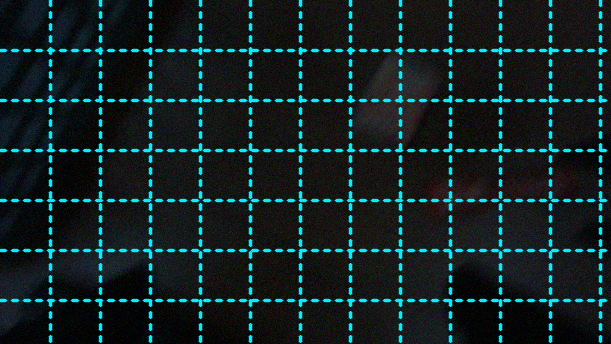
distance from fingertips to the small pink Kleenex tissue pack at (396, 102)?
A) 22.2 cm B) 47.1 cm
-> A)
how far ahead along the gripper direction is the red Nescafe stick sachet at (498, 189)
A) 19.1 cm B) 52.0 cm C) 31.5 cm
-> A)
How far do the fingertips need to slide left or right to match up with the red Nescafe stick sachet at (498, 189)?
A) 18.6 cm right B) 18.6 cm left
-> A)
